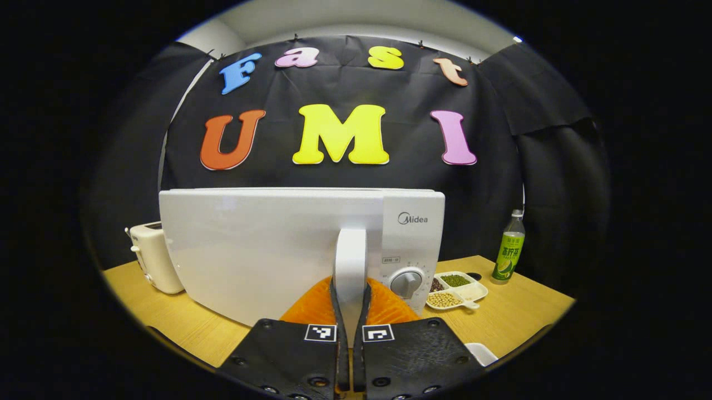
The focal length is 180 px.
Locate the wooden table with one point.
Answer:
[517, 316]

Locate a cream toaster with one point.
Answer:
(153, 258)

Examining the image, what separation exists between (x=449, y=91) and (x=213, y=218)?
0.963m

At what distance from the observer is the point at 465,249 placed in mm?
559

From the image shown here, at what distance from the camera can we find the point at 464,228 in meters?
0.563

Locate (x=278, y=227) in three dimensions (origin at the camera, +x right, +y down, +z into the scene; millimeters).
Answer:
(-68, 25, 150)

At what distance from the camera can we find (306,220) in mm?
150

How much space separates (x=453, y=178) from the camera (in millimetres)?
570

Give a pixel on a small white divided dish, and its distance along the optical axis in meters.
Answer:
[456, 289], 0.284 meters

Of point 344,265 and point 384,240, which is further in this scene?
point 384,240

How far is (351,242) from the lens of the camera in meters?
0.137

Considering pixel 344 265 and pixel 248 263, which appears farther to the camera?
pixel 248 263

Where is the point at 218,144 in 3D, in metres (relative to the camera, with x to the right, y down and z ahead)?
(-0.548, -0.271, 0.529)

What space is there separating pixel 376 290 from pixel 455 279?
0.339 meters

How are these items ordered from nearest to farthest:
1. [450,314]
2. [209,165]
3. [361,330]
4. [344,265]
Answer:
[361,330]
[344,265]
[450,314]
[209,165]

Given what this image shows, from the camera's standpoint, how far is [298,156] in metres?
0.565

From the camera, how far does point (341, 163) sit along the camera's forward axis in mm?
575

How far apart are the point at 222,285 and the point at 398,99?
80.6 centimetres

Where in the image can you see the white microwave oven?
(278, 244)

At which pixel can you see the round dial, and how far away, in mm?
(407,283), 156 mm

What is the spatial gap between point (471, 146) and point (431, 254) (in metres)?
0.655

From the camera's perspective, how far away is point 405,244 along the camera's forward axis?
157mm
